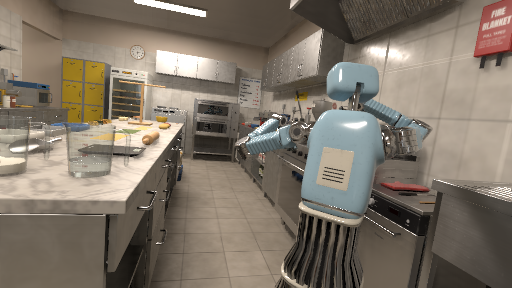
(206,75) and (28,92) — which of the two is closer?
(28,92)

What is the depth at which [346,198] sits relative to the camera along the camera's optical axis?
0.828 meters

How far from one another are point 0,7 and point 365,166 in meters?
5.050

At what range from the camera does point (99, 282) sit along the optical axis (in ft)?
1.855

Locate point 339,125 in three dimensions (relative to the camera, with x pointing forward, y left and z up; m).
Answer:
(0.888, -0.303, 0.067)

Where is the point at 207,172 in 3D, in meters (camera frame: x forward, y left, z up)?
(4.309, 0.853, -0.501)

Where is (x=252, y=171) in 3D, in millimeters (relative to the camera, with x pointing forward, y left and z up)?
(3956, 57, -444)

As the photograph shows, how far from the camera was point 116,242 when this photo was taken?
578 millimetres

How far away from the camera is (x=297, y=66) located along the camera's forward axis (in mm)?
3356

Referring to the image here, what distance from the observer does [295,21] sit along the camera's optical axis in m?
4.198

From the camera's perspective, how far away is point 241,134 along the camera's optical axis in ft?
16.449

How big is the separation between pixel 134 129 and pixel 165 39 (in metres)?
4.155

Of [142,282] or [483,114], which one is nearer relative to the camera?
[142,282]

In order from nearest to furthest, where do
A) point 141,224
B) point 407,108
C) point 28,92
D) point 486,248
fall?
point 486,248
point 141,224
point 407,108
point 28,92

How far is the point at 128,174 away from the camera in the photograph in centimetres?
75.3

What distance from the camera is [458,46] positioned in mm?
1597

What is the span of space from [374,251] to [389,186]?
39.8 centimetres

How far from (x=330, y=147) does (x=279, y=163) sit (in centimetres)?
182.4

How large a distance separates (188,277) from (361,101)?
4.827ft

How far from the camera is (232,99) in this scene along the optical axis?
593.0 cm

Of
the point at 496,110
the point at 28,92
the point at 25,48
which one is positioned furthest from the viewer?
the point at 25,48

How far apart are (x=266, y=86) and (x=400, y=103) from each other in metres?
3.037

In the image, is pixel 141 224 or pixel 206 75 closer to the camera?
pixel 141 224
